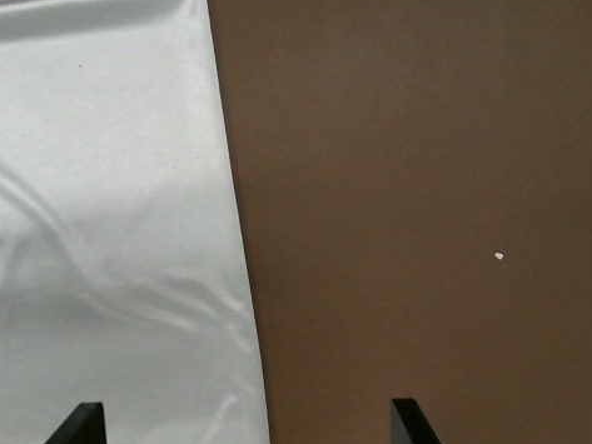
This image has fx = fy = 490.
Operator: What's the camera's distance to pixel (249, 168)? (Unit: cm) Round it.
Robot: About 55 cm.
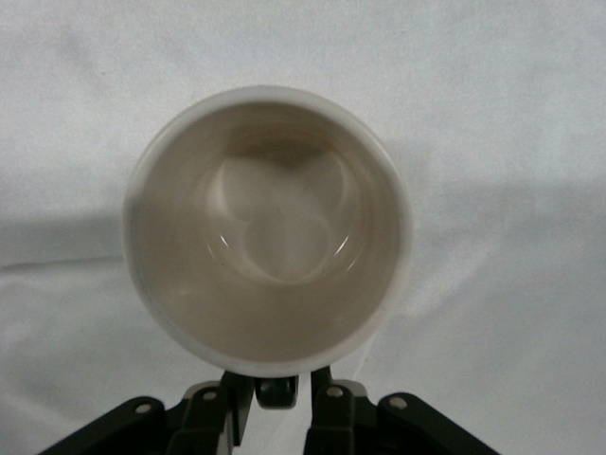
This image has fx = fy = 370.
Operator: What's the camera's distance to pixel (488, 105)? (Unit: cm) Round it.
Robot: About 19 cm.
